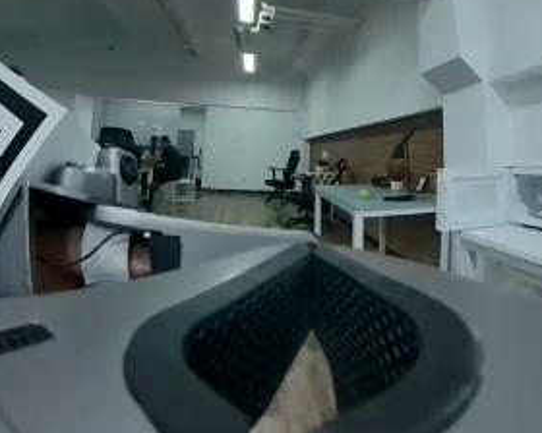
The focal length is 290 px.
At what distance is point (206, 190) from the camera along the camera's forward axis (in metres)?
6.359

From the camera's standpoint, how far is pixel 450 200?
103.4cm

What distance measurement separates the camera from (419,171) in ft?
7.953

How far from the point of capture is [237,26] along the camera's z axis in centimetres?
367.3

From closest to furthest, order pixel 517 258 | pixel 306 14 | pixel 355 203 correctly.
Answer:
pixel 517 258 → pixel 355 203 → pixel 306 14

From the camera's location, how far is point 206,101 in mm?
5757

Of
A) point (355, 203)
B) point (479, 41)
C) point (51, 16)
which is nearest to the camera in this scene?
point (479, 41)

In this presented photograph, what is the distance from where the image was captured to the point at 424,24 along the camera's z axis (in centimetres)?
145.7

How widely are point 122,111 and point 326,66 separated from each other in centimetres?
445.5

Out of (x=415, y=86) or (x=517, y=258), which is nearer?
(x=517, y=258)

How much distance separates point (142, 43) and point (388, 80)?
5353 millimetres

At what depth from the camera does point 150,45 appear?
5.350 meters

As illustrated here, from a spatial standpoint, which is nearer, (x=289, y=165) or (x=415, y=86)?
(x=415, y=86)

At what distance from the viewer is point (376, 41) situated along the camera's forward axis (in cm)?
272.4

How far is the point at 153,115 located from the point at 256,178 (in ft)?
8.497

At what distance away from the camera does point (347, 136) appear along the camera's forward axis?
4424 mm

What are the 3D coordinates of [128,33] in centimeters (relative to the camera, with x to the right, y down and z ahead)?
(-310.3, -345.6, 502.3)

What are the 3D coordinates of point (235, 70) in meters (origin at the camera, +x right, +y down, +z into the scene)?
(-0.837, -2.973, 5.628)

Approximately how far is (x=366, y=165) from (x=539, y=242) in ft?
9.668

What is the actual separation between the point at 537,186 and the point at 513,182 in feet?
0.351

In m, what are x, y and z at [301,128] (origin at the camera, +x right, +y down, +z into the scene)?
(0.617, -1.839, 6.047)

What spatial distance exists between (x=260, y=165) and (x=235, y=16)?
308.9 cm
